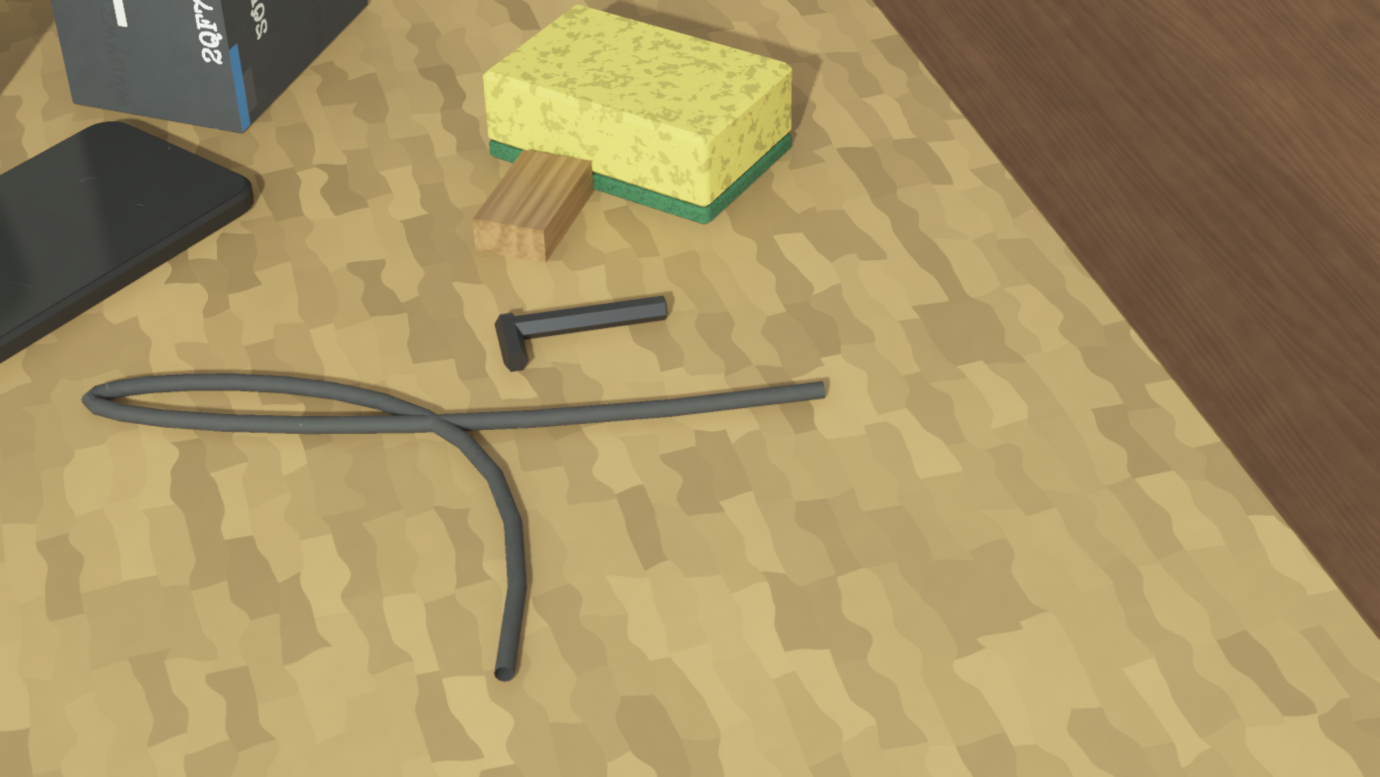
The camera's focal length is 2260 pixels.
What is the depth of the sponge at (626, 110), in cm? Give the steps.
True size ≈ 10.0 cm
Edge pixels: (487, 71), (782, 154)
Apparent size = √((782 − 487)² + (154 − 71)²) = 306 px
Depth = focal length × true size ÷ apparent size = 2260 × 10.0 ÷ 306 = 73.9 cm
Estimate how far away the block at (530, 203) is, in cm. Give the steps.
True size ≈ 2.7 cm
Edge pixels: (499, 182), (568, 229)
Apparent size = √((568 − 499)² + (229 − 182)²) = 83 px
Depth = focal length × true size ÷ apparent size = 2260 × 2.7 ÷ 83 = 73.5 cm
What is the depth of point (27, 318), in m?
0.67
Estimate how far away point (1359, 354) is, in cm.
204.3
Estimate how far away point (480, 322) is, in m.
0.68
